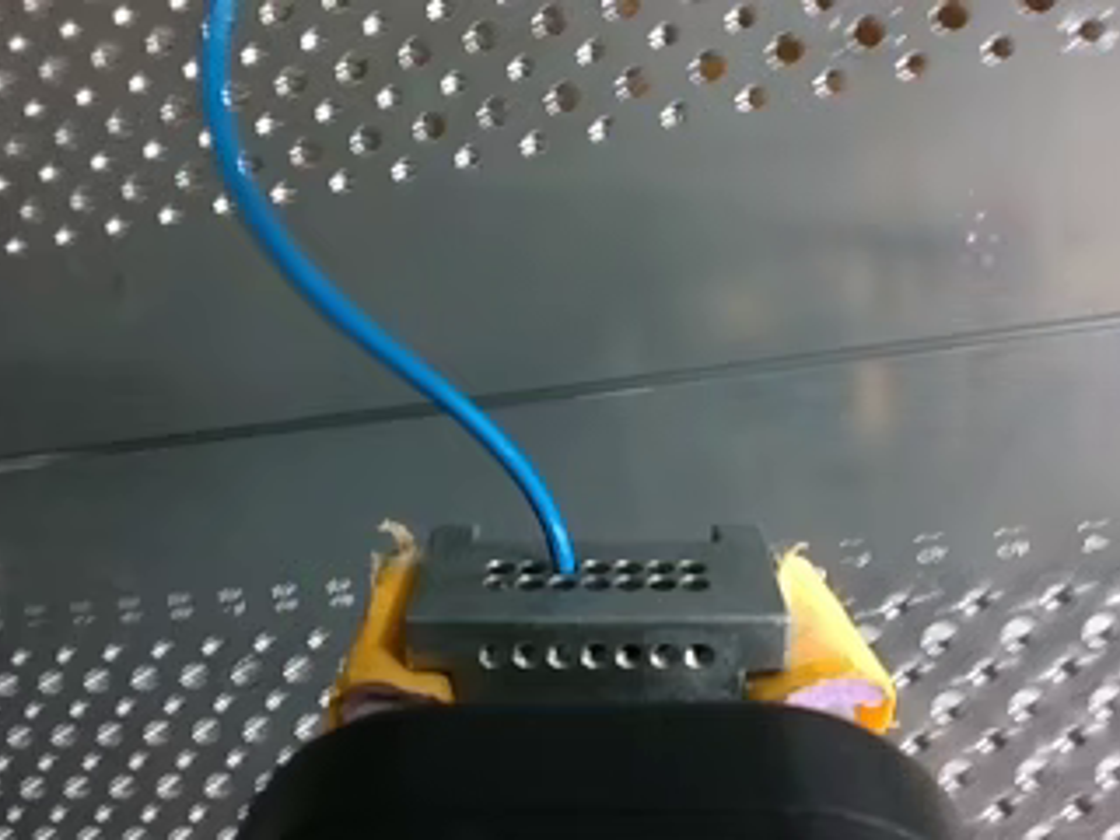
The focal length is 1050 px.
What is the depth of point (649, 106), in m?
0.281
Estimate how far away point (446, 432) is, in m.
0.315
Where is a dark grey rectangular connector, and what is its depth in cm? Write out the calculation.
Location: (649, 628)
Endpoints: (407, 617), (785, 612)
Size in pixels = sqrt((785 - 407)**2 + (617 - 612)**2) = 378 px
Real size ~ 4.0 cm
Depth = focal length * real size / size in pixels = 1050 * 4.0 / 378 = 11.1 cm
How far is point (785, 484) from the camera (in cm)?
29.0
